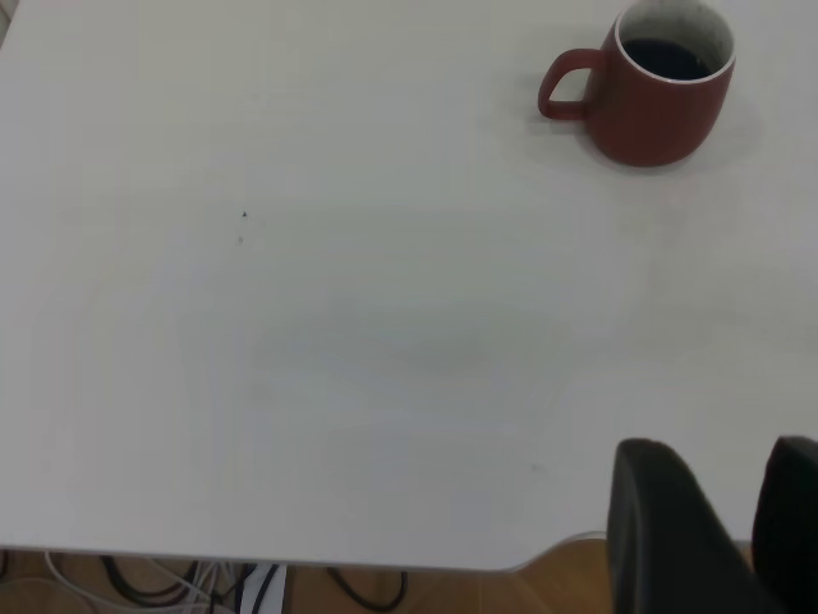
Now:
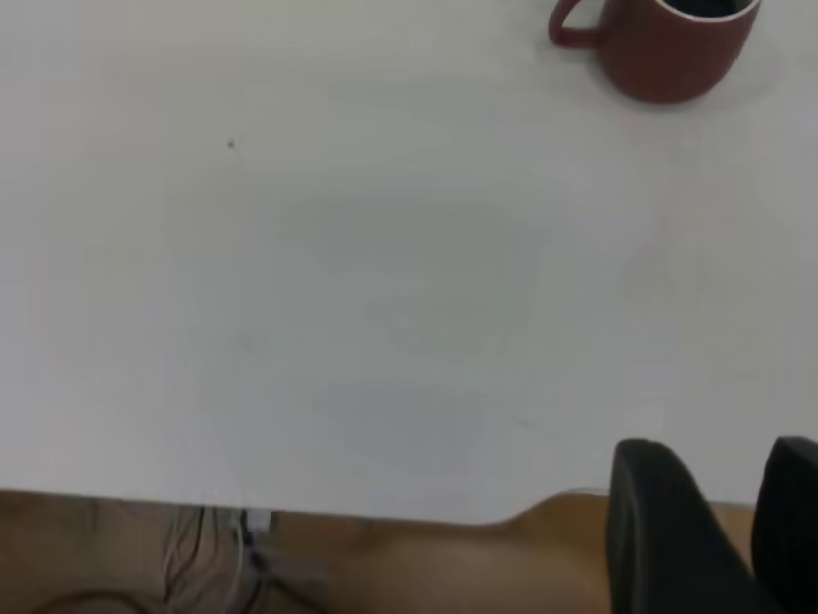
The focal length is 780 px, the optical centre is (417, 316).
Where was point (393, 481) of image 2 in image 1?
[404, 530]
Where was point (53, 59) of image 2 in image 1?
[78, 144]
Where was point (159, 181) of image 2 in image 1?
[175, 249]
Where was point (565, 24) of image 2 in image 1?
[553, 98]
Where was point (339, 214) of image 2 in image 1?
[347, 274]
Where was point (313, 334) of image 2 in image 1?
[323, 387]
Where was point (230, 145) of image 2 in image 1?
[243, 215]
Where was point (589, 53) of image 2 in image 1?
[578, 124]
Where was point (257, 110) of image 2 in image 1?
[269, 184]
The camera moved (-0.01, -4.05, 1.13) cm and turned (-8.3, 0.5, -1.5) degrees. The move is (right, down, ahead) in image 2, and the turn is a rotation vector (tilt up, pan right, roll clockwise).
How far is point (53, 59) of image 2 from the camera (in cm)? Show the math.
Same point in image 1: (78, 144)
Lens distortion: small
Without the rotation = (78, 144) rotated by (8.3, -0.5, 1.5) degrees = (61, 10)
Shift in y = 10 - 59 = -49 px
Pixels from centre = 10 - 316 = -306 px
Depth = (focal length * move down - pixels from centre * move ahead) / shift = (780 * (-4.05) - (-306) * 1.13) / (-49) = (-3159 - (-345.78)) / (-49) = -2813.22 / (-49) = 57.4 cm
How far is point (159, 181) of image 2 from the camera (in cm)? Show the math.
Same point in image 1: (175, 249)
Lens distortion: small
Without the rotation = (175, 249) rotated by (8.3, -0.5, 1.5) degrees = (165, 126)
Shift in y = 126 - 181 = -55 px
Pixels from centre = 126 - 316 = -190 px
Depth = (focal length * move down - pixels from centre * move ahead) / shift = (780 * (-4.05) - (-190) * 1.13) / (-55) = (-3159 - (-214.7)) / (-55) = -2944.3 / (-55) = 53.5 cm
